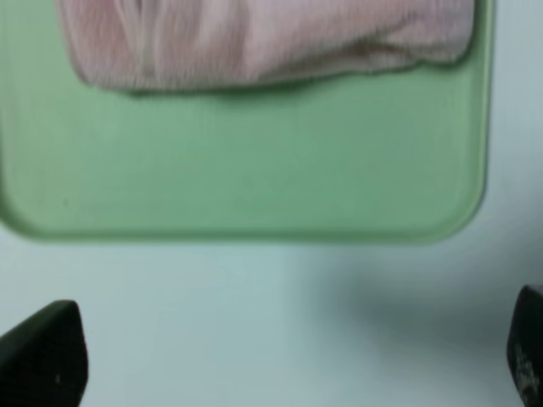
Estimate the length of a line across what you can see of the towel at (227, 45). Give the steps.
Actual size ≈ 20.0 cm
Edges: (66, 45), (467, 45)
Size in the image = 467 - 66 = 401 px
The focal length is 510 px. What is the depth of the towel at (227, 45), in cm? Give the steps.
Depth = focal length · actual size / size in the image = 510 · 20.0 / 401 = 25.4 cm
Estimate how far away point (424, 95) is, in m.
0.26
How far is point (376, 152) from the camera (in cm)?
27.1
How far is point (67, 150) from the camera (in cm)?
29.3
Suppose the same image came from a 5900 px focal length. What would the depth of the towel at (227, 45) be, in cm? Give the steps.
Depth = focal length · actual size / size in the image = 5900 · 20.0 / 401 = 294.3 cm
